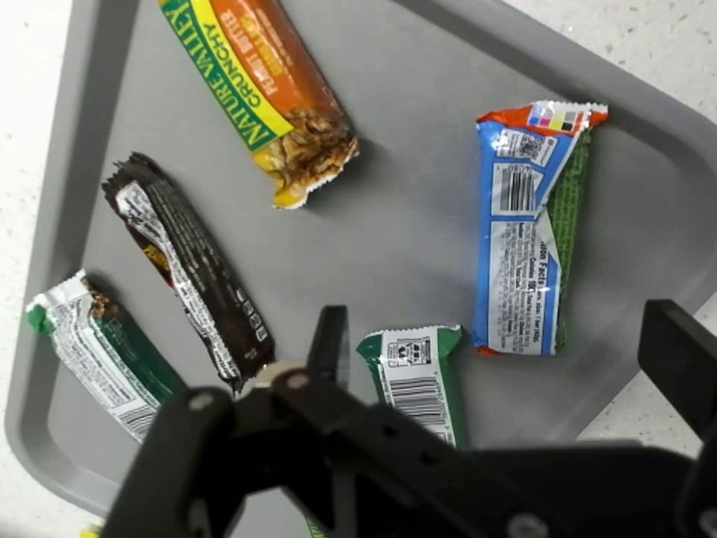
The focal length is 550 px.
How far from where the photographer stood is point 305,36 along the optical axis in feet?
0.779

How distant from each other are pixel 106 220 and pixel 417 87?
0.185 meters

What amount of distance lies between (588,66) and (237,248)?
7.49 inches

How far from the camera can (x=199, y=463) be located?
3.63 inches

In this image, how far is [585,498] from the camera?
0.265ft

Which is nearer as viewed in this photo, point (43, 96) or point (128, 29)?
point (128, 29)

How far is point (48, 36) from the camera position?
267mm

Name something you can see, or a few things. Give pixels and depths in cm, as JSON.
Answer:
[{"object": "green bar", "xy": [417, 384], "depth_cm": 28.4}, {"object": "dark brown bar", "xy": [190, 269], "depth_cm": 27.9}, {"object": "tray", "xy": [417, 224], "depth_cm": 26.6}, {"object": "blue bar", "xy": [518, 254], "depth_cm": 24.3}, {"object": "orange bar", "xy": [272, 94], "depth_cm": 22.5}]

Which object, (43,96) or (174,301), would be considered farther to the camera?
(174,301)

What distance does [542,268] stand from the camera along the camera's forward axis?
9.54 inches

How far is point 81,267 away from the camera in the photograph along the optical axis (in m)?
0.325

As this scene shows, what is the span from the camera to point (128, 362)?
32.0cm

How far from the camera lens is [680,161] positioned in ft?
0.723

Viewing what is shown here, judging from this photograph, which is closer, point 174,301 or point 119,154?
point 119,154

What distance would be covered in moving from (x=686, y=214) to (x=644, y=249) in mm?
23

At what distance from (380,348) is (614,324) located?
0.120m

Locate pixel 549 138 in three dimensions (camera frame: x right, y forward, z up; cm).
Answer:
(7.7, 21.4, 5.2)

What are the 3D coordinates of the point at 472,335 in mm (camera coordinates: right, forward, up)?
(59, 281, -35)
